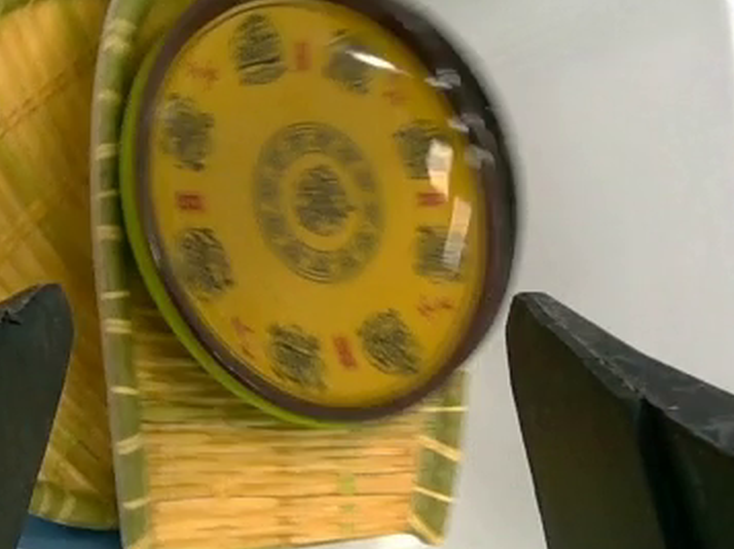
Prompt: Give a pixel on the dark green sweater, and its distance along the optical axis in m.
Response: Not in the image.

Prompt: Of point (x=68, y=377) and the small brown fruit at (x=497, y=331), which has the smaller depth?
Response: Can't see any small brown fruit.

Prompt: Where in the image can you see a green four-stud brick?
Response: Green four-stud brick not found.

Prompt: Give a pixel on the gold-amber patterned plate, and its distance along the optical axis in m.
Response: (x=325, y=200), 0.272 m

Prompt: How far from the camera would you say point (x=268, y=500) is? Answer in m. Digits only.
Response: 0.257

